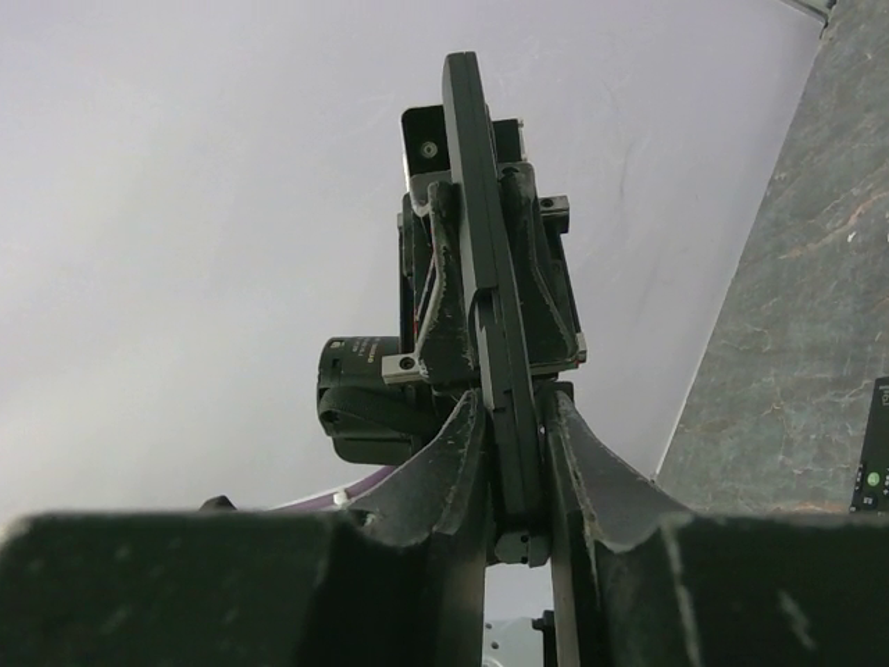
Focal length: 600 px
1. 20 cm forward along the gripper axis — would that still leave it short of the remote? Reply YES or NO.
NO.
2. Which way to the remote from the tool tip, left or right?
Right.
